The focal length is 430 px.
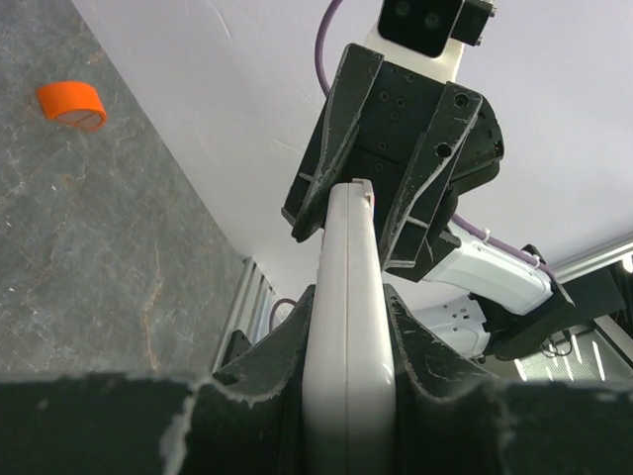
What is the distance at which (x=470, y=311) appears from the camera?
1.712 feet

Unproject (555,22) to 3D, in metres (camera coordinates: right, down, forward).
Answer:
(0.375, -0.338, 0.633)

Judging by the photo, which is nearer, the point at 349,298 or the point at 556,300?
the point at 349,298

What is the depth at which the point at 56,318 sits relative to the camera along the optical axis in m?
0.37

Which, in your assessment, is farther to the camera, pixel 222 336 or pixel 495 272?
pixel 222 336

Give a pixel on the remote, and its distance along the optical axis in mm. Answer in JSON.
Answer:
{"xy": [347, 327], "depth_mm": 86}

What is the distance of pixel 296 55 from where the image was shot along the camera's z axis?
0.67 metres

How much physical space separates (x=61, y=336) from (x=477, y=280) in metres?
0.38

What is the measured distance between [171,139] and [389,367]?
0.70 m

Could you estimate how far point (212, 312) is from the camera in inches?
23.85

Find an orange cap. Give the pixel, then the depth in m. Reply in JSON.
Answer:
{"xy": [70, 104], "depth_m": 0.469}

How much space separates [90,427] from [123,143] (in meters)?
0.61

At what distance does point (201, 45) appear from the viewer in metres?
0.67

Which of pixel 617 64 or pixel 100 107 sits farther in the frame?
pixel 617 64

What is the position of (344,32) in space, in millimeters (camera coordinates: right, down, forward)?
(44, -316, 655)

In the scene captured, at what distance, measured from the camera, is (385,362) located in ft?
0.26

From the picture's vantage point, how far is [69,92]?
470 millimetres

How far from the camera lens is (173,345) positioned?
0.49 metres

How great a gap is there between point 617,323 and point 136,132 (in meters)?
5.08
